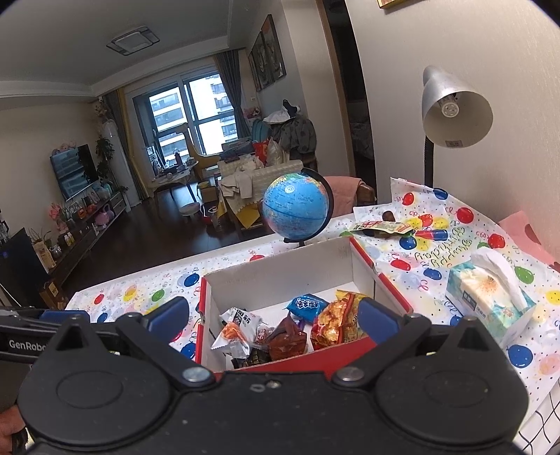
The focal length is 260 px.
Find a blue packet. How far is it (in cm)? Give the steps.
Location: (308, 305)
Opposite edges: (297, 316), (315, 295)
Apparent span = √((315 - 297)² + (316 - 295)²) = 28 px
Physical span ≈ 4.7 cm
Depth = focal length · physical span / apparent span = 260 · 4.7 / 28 = 43.6 cm
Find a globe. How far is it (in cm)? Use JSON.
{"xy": [296, 210], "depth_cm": 49.3}
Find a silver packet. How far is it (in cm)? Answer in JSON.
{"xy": [233, 329], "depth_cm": 36.4}
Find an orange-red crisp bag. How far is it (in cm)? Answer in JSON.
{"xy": [336, 326], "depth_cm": 33.4}
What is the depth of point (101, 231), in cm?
316.4
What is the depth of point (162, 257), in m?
2.411
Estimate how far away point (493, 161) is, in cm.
50.8
